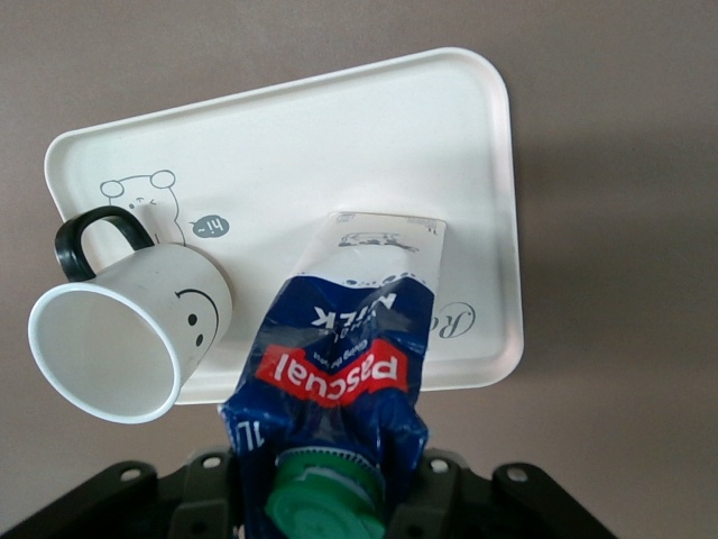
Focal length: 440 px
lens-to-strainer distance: Not in frame.
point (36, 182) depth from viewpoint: 309 mm.
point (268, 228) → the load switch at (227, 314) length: Not found.
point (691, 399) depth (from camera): 298 mm.
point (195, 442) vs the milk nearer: The milk.
